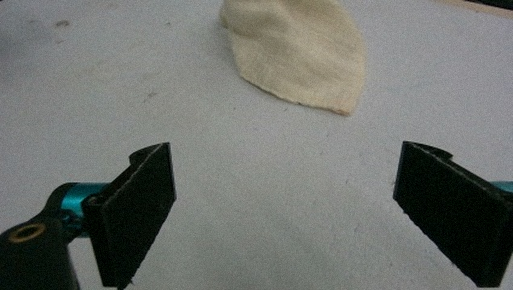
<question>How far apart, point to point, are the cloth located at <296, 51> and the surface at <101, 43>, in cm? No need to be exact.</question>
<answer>25</answer>
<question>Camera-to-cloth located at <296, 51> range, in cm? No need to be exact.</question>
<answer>23</answer>
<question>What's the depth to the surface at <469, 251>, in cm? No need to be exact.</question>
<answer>7</answer>
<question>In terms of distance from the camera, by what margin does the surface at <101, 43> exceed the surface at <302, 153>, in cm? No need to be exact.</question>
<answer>13</answer>
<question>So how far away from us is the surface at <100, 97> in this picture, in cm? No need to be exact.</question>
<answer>25</answer>
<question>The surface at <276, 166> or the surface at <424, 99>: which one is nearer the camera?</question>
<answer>surface at <276, 166></answer>
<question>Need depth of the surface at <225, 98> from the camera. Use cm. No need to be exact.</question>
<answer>24</answer>
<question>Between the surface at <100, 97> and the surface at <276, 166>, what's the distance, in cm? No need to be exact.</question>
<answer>19</answer>
